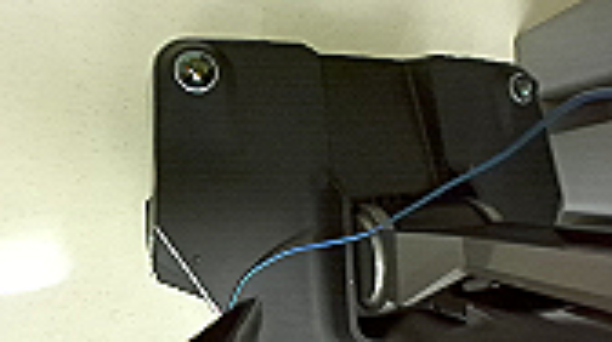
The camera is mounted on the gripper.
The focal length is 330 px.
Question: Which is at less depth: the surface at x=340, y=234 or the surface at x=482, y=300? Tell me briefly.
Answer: The surface at x=482, y=300, it seems.

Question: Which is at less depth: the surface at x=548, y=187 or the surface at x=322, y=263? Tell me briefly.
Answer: The surface at x=322, y=263, it seems.

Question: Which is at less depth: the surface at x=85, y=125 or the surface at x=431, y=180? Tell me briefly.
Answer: The surface at x=431, y=180, it seems.

